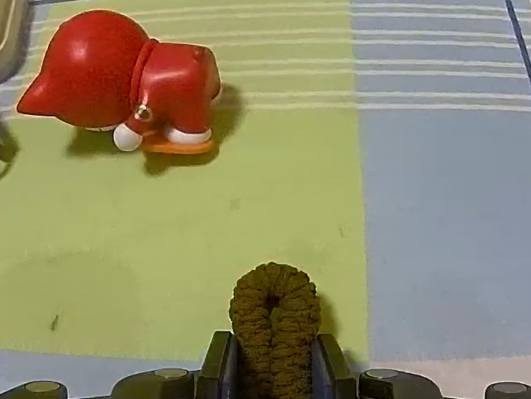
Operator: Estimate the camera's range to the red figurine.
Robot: 193 mm.
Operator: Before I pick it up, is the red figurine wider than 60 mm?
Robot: No.
